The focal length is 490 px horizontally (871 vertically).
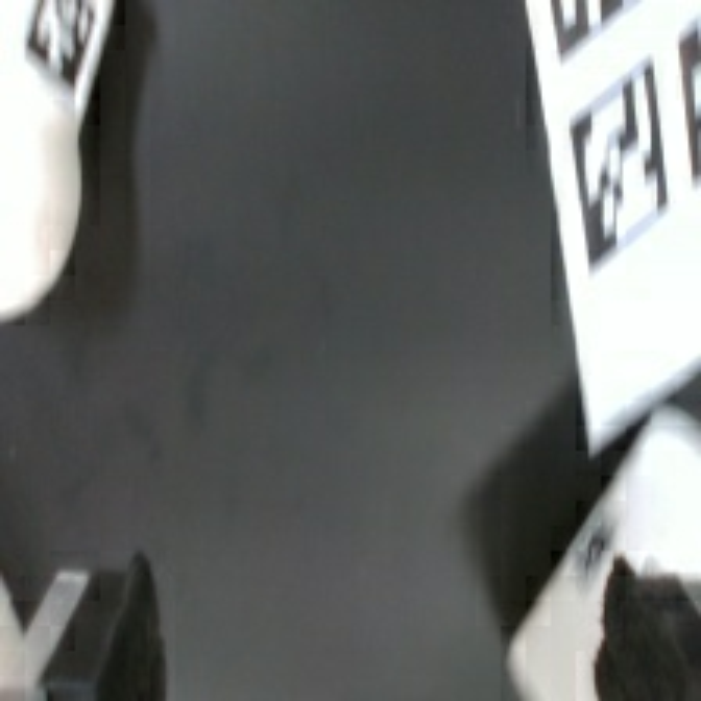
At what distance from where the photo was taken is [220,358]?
0.24 metres

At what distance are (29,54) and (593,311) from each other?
0.27 metres

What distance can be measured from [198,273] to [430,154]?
0.383 feet

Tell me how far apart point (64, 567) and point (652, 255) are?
320mm

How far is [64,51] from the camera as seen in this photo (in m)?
0.18

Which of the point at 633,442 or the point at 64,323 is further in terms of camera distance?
the point at 633,442

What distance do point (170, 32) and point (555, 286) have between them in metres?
0.20

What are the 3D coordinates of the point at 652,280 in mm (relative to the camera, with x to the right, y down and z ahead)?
(162, -20, 271)

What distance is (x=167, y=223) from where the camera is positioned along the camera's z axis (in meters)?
0.23

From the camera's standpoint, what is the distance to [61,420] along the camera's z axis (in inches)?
9.31

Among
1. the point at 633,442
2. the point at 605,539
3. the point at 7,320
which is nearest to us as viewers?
the point at 7,320

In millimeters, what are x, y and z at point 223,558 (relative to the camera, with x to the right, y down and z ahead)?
(-69, 63, 259)

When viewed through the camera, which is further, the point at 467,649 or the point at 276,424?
the point at 467,649

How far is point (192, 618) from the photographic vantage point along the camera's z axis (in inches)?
10.29

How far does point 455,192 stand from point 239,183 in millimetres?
106

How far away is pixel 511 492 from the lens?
278 millimetres

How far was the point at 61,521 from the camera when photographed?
244 mm

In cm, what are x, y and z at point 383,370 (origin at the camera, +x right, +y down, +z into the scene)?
(1.4, 0.8, 25.6)

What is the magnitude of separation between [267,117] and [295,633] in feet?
0.51

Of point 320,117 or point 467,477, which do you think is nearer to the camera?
point 320,117

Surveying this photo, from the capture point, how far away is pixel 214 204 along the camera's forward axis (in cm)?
23.2

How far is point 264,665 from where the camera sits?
0.892ft

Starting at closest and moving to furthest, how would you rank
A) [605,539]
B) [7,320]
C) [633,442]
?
[7,320]
[605,539]
[633,442]
